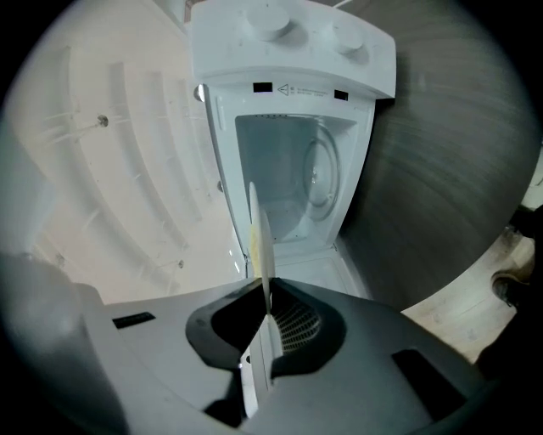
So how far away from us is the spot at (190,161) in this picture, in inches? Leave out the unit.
168.9
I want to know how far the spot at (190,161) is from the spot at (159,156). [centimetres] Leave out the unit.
148.3
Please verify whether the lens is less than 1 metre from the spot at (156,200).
no
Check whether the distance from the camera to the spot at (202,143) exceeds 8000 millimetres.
no
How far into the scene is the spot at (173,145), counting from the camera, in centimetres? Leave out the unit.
325.6
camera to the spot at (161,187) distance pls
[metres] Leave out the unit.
3.032
